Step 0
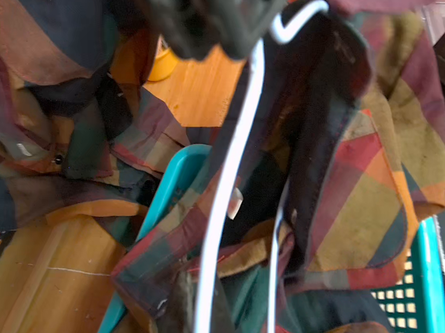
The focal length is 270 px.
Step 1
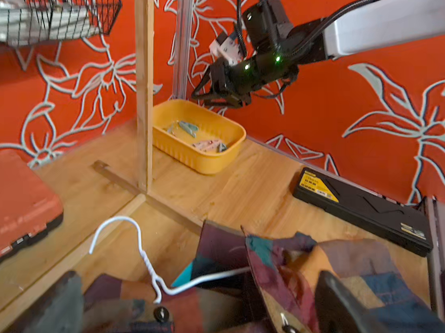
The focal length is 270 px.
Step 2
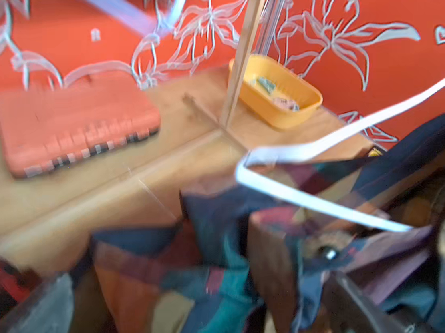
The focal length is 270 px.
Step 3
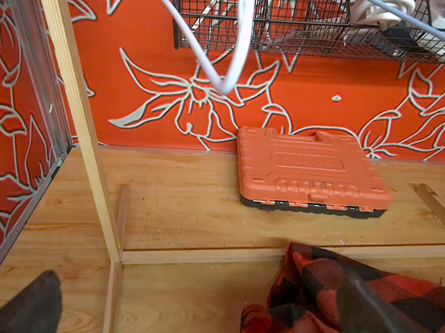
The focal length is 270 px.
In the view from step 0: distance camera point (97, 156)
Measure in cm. Point (97, 156) sits about 32.0 cm away.
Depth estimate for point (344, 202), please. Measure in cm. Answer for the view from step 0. Around 21.2 cm.
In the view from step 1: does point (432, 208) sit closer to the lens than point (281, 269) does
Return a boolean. False
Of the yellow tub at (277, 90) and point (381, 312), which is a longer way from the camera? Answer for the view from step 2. I'd go with the yellow tub at (277, 90).
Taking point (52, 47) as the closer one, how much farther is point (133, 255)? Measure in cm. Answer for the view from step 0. Estimated 7.9 cm.
